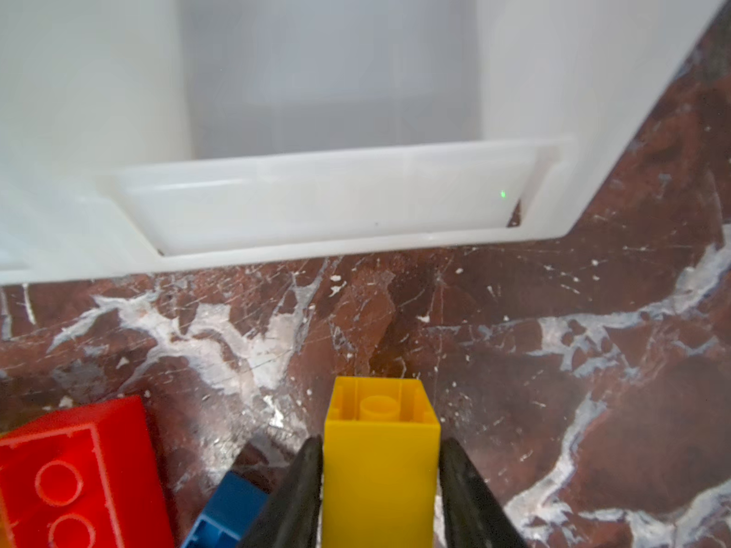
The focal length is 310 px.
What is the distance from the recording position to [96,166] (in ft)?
0.215

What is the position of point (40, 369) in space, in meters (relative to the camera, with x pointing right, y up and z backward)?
(-0.117, -0.032, -0.117)

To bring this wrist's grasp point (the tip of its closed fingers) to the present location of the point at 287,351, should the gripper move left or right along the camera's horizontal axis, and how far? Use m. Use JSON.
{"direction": "left", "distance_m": 0.031}

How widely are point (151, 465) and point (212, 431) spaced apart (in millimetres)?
21

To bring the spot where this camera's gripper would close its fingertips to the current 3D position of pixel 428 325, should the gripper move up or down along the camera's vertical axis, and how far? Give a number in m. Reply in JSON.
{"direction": "up", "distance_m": 0.033}

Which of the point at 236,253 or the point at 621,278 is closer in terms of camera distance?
the point at 236,253

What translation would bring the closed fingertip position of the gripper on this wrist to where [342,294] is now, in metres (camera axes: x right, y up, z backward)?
(-0.011, 0.044, -0.020)

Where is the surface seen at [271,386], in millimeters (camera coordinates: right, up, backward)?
(-35, -39, -116)

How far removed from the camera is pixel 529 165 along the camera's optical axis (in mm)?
69

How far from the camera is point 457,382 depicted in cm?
11.6

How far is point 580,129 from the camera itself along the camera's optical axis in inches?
2.39

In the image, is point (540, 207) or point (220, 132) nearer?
point (540, 207)

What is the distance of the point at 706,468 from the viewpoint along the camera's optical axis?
4.63 inches

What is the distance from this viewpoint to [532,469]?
0.387ft

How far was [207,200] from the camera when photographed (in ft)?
0.227

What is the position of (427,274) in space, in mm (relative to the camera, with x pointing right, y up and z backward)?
(23, 0, -113)

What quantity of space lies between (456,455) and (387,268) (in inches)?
2.32

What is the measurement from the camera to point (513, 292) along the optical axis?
11.4 cm

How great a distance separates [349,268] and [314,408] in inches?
2.01

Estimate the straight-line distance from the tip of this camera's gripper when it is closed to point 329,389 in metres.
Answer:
0.029

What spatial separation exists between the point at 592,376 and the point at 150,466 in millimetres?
165

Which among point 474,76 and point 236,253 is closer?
point 236,253

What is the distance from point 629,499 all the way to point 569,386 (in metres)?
0.051

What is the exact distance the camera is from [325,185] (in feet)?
0.227

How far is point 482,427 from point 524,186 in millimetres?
88
